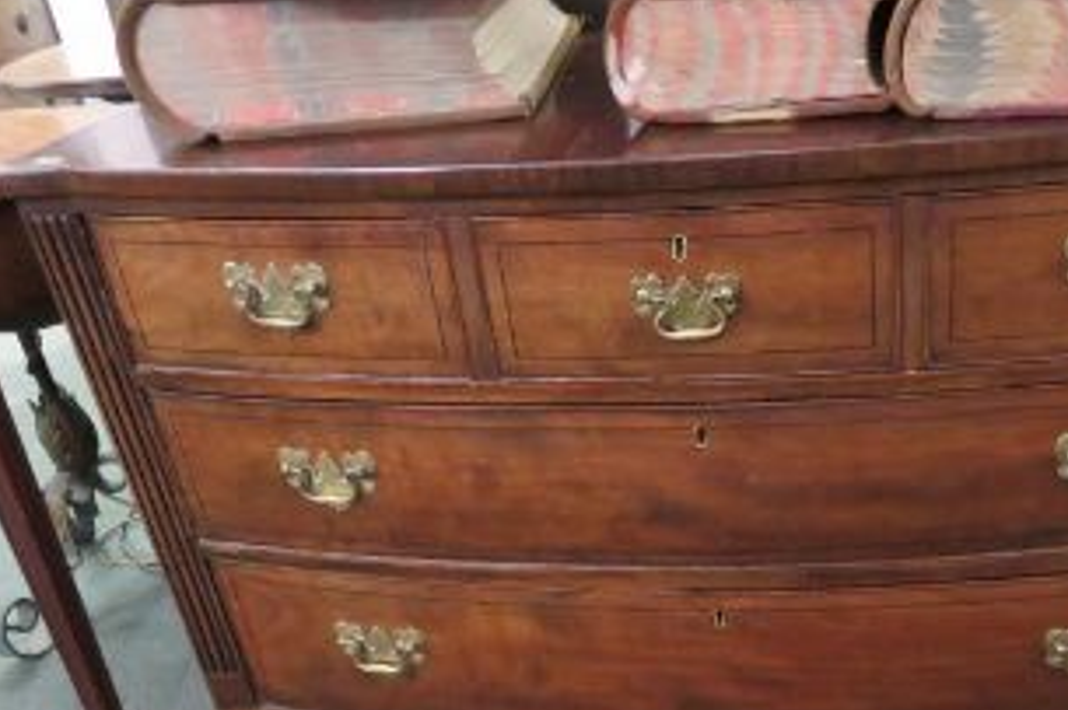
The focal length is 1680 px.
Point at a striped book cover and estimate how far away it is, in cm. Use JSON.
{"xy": [337, 57], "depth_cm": 134.9}
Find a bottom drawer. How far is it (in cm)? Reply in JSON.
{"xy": [765, 659], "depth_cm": 155.0}
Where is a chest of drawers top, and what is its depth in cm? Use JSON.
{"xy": [667, 162], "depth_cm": 128.4}
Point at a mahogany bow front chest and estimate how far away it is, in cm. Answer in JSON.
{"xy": [765, 424], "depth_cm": 141.4}
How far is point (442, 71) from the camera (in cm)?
136.1
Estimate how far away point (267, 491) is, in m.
1.528
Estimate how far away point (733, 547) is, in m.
1.486
